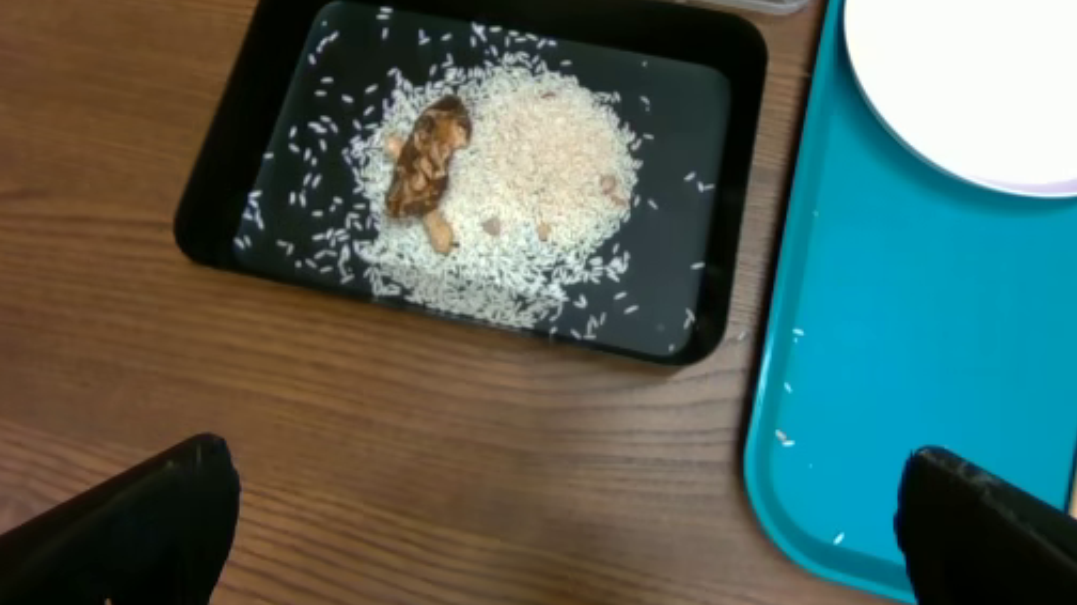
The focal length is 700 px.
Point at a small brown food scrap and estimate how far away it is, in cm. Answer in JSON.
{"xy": [443, 129], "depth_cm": 36.7}
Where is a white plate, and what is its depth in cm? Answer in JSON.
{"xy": [1022, 30], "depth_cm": 38.6}
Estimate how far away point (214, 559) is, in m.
0.09
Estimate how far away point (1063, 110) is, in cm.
37.2
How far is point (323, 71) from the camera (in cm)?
39.5
